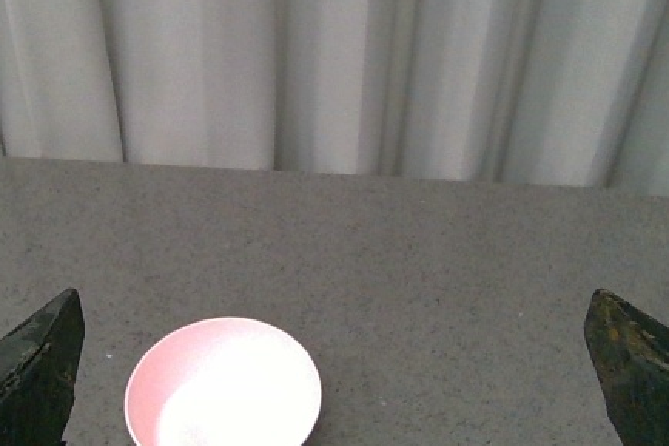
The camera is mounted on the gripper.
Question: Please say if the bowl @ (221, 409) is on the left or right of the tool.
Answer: left

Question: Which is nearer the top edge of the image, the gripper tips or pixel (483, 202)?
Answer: pixel (483, 202)

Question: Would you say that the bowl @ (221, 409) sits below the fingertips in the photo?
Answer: yes

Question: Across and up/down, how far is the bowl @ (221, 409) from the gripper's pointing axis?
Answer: left 4.4 cm / down 28.8 cm

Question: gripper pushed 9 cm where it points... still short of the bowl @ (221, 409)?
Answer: yes

